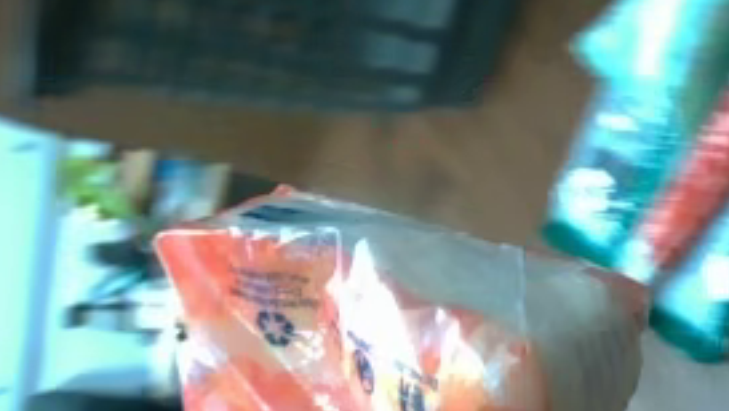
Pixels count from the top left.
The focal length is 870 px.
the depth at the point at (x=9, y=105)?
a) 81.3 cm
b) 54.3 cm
a)
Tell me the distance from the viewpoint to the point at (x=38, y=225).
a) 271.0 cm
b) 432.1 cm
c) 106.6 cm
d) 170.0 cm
a)
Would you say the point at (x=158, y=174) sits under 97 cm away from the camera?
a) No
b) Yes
a)
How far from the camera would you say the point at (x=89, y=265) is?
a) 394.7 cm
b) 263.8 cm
b)
